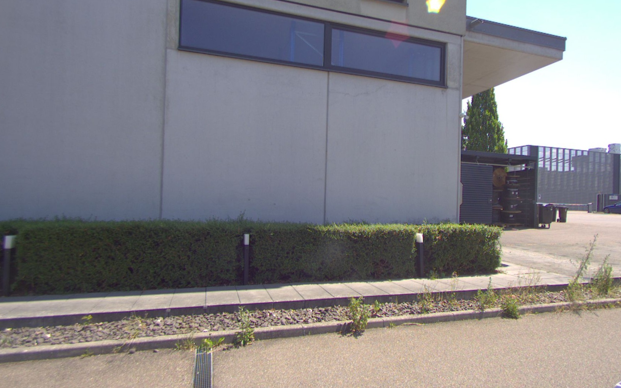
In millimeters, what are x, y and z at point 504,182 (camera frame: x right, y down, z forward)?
(10364, -561, 19756)

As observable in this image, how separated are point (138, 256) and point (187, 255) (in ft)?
2.12

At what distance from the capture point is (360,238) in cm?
614

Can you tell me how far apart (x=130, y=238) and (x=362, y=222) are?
11.7 feet

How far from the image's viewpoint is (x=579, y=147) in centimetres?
5520

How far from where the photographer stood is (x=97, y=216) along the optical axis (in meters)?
6.20

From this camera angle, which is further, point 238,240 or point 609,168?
point 609,168

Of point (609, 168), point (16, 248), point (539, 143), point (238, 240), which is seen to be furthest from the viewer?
point (609, 168)

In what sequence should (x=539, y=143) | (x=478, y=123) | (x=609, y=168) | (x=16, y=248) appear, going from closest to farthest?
(x=16, y=248)
(x=478, y=123)
(x=539, y=143)
(x=609, y=168)

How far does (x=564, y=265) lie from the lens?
745 cm

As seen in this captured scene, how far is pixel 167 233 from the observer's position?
5341mm

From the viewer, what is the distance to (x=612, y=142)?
213 ft

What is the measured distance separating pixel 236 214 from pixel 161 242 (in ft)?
5.37

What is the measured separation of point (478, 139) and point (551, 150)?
39183mm

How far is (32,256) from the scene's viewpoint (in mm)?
4899

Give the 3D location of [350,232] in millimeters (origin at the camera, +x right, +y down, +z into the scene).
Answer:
(649, 591, 6036)

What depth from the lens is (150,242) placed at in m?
5.30

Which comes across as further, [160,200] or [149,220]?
[160,200]

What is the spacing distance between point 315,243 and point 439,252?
227cm

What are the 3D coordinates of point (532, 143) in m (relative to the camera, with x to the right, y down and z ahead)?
(31.79, -6.92, 52.78)

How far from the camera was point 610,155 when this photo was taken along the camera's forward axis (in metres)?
56.8

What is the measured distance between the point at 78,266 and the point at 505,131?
80.5 ft

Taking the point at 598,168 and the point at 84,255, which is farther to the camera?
the point at 598,168
